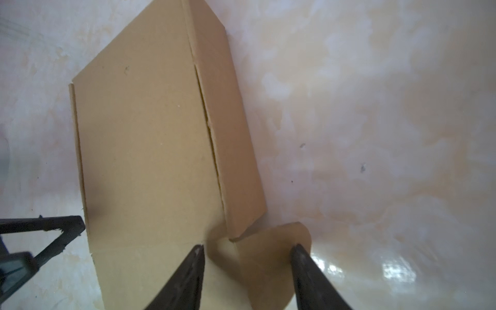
The lateral shift required before the jaws line up with the box seen at column 169, row 176 is 4.7 cm left.
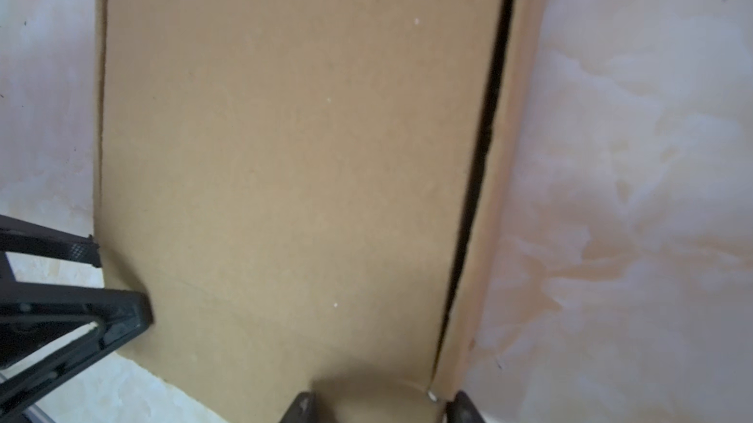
The lateral shift required before the jaws line up with the cardboard seen at column 292, row 83 is 2.3 cm left.
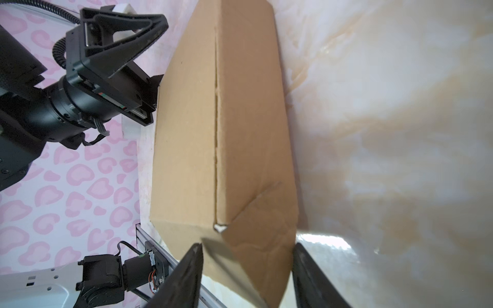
The lateral shift required before the jaws line up with the cardboard seen at column 223, row 174 is 0.9 cm left.
